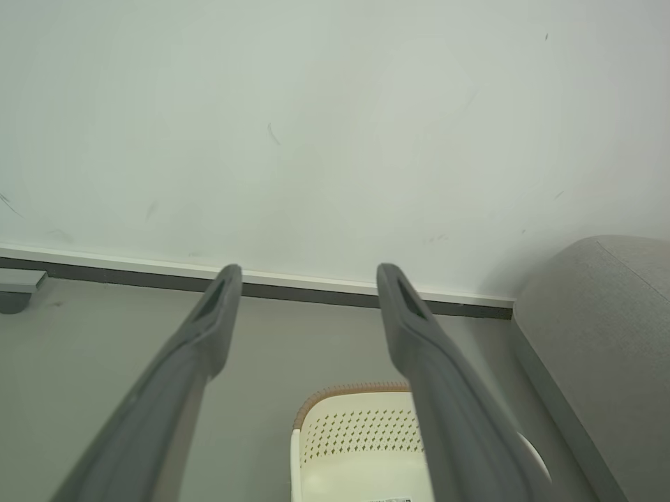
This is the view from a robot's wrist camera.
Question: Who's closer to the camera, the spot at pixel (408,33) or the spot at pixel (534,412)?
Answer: the spot at pixel (408,33)

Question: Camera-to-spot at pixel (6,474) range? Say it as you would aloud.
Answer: thirty-eight centimetres

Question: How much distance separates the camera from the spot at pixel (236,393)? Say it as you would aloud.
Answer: fifty-five centimetres

